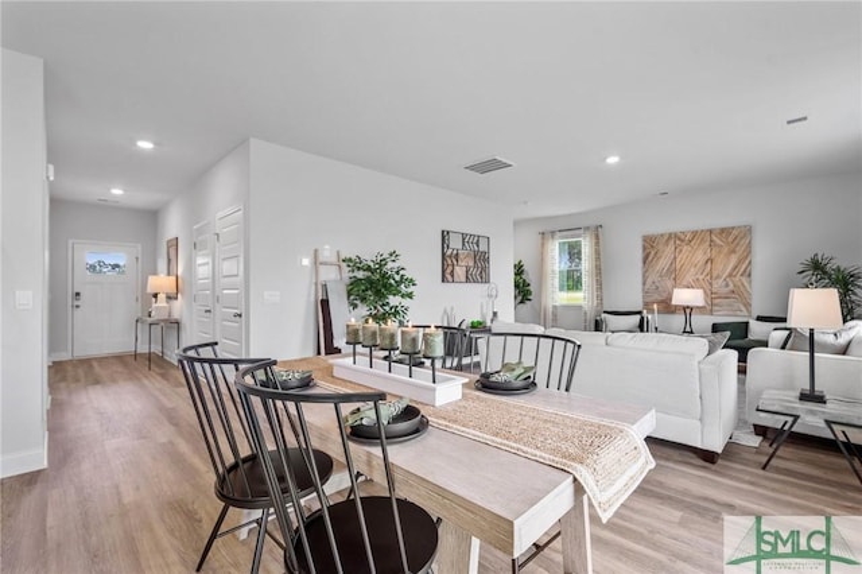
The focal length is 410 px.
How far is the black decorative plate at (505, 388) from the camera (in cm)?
159.3
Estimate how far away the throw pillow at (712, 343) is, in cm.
292.4
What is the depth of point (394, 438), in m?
1.144
